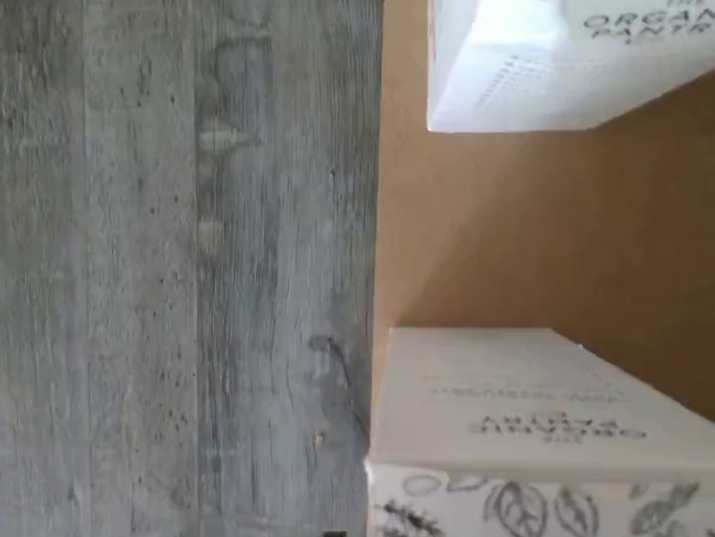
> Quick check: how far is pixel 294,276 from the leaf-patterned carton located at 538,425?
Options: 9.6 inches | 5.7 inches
9.6 inches
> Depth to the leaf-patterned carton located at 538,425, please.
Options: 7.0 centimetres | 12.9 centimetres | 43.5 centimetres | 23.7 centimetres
12.9 centimetres
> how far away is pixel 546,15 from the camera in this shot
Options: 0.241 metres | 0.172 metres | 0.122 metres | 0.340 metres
0.122 metres
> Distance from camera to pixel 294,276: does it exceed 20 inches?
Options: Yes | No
No
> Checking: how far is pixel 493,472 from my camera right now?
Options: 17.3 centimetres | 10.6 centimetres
10.6 centimetres
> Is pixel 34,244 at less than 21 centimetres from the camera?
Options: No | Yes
No
